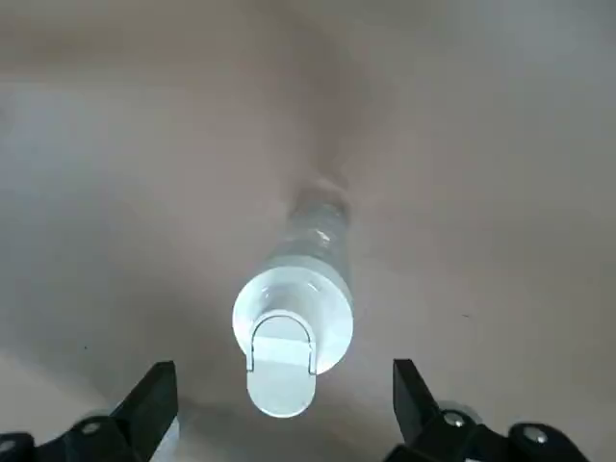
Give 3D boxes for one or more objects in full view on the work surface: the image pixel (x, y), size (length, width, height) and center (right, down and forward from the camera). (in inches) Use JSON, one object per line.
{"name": "white plastic bottle", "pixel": [293, 321], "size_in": [2.2, 2.0, 10.2], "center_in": [0.1, 0.9, 10.8]}

